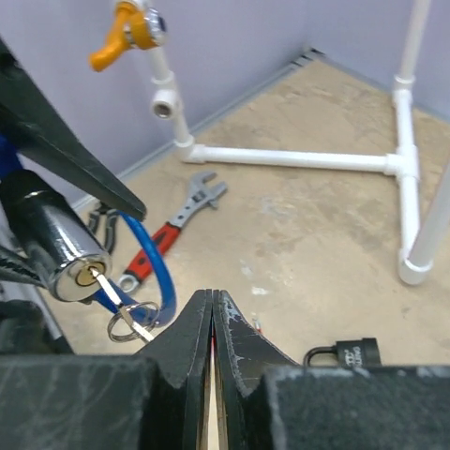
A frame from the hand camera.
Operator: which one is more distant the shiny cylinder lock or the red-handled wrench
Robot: the red-handled wrench
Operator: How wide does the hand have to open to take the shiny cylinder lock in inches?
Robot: 0.9 inches
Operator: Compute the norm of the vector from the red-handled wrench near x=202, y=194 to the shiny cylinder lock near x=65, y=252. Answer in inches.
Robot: 21.2 inches
